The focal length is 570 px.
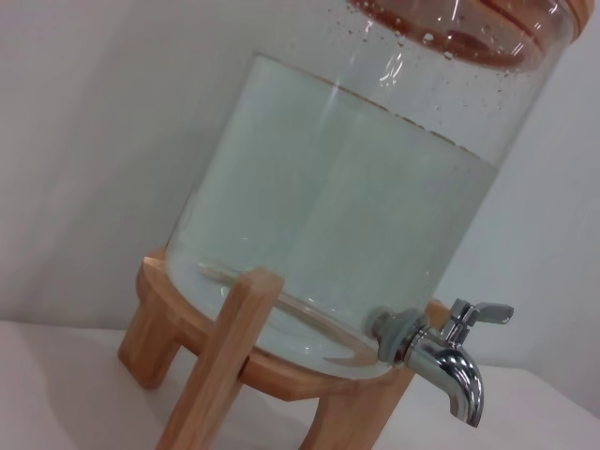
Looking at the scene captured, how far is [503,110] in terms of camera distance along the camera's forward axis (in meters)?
0.266

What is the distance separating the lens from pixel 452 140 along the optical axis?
0.259 m

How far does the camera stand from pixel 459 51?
253 mm

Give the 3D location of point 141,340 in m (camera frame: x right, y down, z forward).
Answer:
(-0.102, 0.076, 0.384)

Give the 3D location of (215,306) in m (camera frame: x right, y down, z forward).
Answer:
(-0.039, 0.039, 0.286)

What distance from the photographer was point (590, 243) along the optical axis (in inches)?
30.47

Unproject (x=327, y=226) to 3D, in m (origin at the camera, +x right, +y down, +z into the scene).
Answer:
(0.016, -0.001, 0.277)

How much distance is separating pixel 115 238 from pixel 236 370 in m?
0.194

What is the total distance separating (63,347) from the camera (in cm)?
38.3

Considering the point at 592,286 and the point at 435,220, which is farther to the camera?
the point at 592,286

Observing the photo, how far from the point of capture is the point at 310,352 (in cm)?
28.2

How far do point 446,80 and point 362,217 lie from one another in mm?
72

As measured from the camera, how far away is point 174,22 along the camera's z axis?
1.167 feet

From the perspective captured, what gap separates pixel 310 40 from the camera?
0.863 feet

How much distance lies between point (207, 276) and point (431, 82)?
6.00 inches

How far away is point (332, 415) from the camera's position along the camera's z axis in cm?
35.8

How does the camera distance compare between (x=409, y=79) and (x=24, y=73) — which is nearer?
(x=409, y=79)

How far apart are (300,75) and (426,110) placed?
59 mm

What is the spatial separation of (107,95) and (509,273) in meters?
0.536

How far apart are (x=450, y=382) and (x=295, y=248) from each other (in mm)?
96

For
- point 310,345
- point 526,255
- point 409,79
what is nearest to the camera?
point 409,79

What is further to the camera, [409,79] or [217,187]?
[217,187]

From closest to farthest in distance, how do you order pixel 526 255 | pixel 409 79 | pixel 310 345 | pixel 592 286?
pixel 409 79 → pixel 310 345 → pixel 526 255 → pixel 592 286
